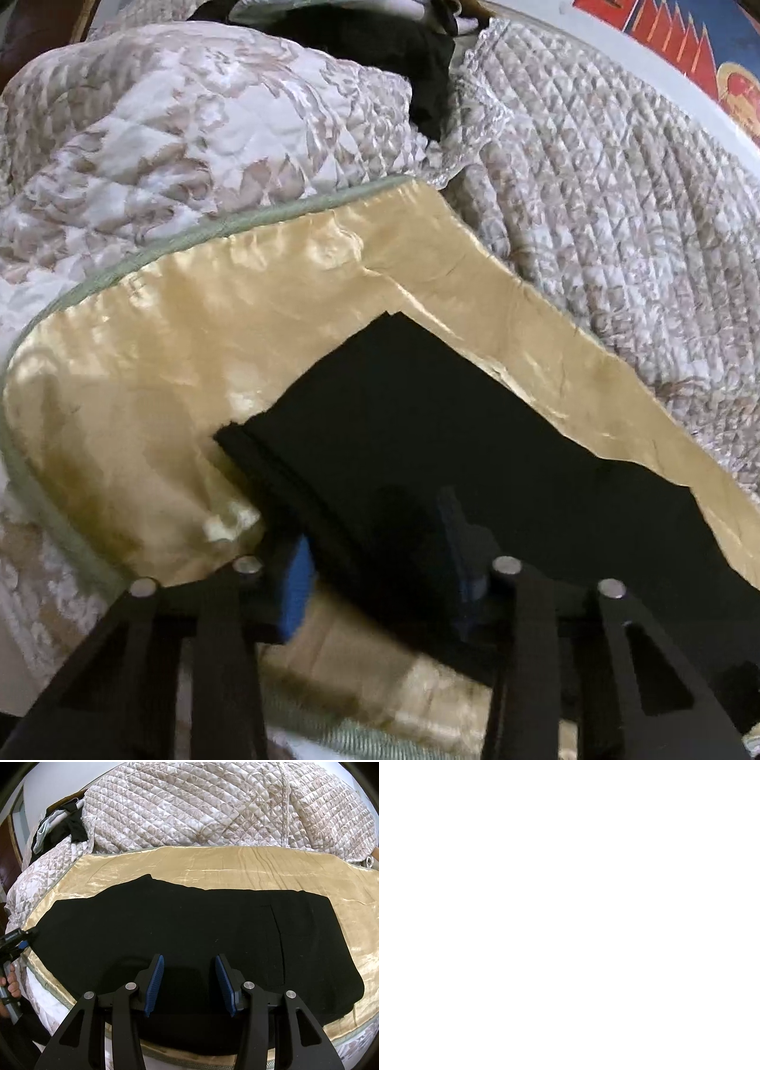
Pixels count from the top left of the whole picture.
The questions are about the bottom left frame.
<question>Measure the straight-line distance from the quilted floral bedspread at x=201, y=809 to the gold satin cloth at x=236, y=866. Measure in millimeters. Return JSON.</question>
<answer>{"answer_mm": 263}</answer>
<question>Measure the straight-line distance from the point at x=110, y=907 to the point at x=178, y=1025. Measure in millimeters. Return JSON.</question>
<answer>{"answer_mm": 195}</answer>
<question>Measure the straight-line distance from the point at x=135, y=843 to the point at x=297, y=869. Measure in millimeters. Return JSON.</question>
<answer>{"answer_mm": 524}</answer>
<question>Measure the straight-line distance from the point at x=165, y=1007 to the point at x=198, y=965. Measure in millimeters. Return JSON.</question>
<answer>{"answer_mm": 48}</answer>
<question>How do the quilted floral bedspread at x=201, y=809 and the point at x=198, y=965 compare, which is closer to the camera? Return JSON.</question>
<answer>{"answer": "point at x=198, y=965"}</answer>
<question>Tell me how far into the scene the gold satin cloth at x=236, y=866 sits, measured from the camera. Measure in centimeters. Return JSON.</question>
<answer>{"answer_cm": 27.4}</answer>
